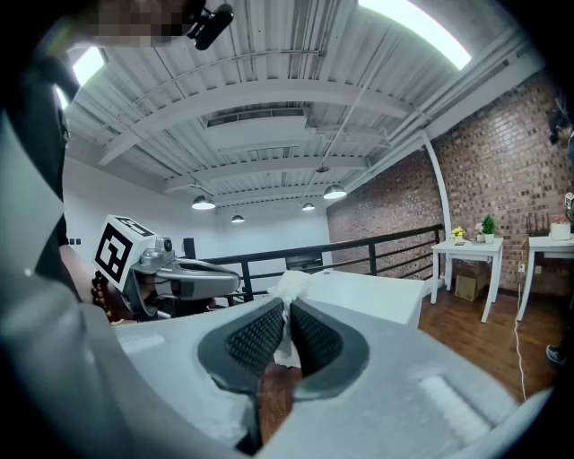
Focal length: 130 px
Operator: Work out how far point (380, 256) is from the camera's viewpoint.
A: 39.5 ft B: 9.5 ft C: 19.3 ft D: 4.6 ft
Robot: D
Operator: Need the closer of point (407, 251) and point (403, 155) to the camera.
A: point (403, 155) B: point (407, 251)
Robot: A
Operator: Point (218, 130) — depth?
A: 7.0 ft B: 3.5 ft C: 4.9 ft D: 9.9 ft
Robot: C
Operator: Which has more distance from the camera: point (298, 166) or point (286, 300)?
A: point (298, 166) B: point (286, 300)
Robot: A
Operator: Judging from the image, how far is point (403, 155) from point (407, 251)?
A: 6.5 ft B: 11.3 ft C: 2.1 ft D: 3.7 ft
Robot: A
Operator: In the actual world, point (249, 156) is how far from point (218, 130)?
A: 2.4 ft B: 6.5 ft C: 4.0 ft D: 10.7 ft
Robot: C
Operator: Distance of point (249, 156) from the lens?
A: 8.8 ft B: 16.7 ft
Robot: A
